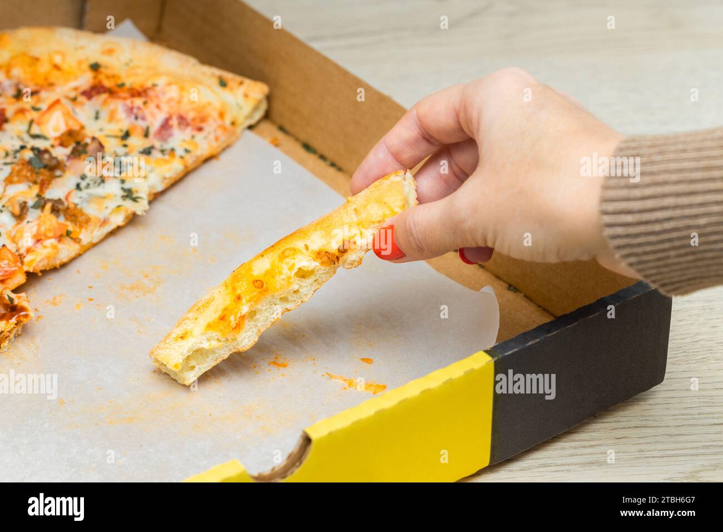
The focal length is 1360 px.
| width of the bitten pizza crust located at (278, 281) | 2.7 cm |
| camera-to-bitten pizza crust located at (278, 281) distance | 57.9 cm |
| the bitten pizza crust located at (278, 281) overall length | 13.5 cm |
